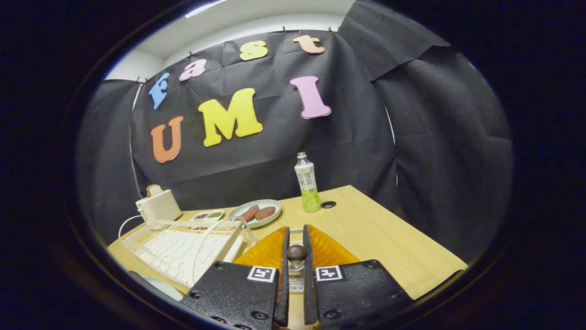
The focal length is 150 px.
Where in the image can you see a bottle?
(307, 183)

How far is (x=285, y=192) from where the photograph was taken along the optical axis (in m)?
0.76

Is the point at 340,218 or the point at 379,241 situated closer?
the point at 379,241

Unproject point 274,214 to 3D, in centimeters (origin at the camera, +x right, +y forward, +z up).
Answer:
(-7.2, 45.1, -16.9)

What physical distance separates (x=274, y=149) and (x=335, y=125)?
0.36 meters

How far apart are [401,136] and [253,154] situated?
2.709 ft

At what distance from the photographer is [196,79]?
2.091 feet

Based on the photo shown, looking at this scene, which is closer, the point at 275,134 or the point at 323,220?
the point at 323,220

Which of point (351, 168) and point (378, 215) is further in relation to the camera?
point (351, 168)

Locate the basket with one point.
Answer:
[296, 285]

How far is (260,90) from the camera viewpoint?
2.343ft

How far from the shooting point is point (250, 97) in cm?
71.2

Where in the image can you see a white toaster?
(159,205)

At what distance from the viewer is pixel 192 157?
69.2 centimetres

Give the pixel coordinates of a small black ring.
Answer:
[328,205]

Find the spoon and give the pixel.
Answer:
[296, 252]

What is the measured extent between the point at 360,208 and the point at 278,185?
0.45m

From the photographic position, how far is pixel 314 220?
1.303 feet

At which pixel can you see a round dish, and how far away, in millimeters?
[264,222], 414 millimeters

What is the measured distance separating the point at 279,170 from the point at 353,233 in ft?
1.75

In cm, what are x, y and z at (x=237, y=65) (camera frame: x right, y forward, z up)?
(-39.5, 67.5, 78.6)

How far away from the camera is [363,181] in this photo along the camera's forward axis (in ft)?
2.55

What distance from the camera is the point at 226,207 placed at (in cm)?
73.6
